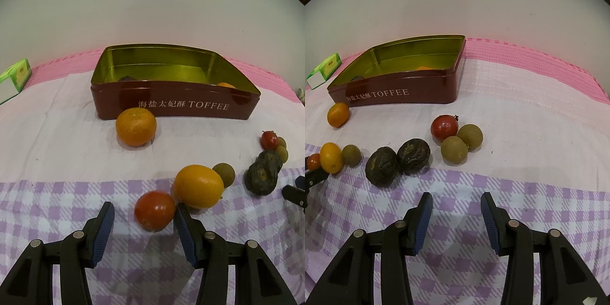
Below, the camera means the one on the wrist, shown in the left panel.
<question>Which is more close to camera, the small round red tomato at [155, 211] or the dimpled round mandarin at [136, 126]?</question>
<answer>Looks like the small round red tomato.</answer>
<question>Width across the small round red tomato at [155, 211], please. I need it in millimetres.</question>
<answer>Around 30 millimetres across.</answer>
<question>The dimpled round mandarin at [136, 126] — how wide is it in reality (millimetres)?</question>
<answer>About 39 millimetres.</answer>
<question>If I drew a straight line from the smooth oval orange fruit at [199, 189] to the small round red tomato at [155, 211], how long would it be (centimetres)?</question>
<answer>Around 3.5 centimetres.</answer>
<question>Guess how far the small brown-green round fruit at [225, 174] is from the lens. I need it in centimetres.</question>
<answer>Looks like 11.8 centimetres.</answer>
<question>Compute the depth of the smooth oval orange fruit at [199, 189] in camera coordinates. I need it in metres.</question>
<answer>That's 0.102 metres.</answer>
